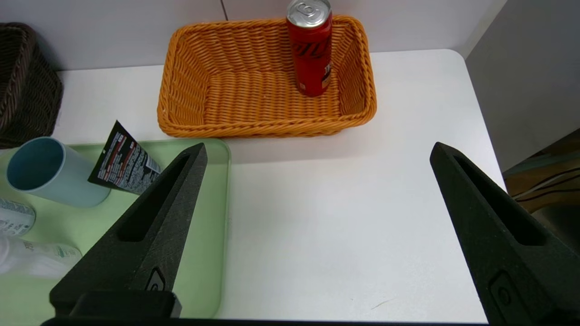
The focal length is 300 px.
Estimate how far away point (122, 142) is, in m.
0.35
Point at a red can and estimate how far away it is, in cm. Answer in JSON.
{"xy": [309, 16], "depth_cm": 35.4}
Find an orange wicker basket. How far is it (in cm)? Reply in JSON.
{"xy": [230, 96], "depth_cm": 49.6}
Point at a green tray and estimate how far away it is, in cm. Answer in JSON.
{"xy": [69, 225], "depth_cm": 43.0}
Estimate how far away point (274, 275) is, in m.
0.39
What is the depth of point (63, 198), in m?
0.38
